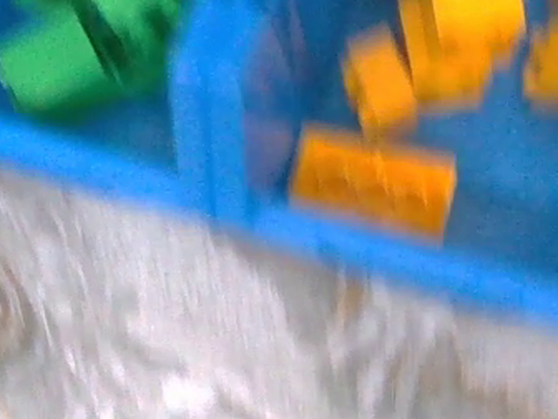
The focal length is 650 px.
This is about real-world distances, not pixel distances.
### Give an estimate of the distance between pixel <65, 213> and pixel <138, 361>.
approx 7.7 cm

### What's the camera's distance to pixel <542, 170>?
Approximately 27.4 cm.

### how far apart pixel <88, 87> and pixel <402, 39>
roughly 13.6 cm

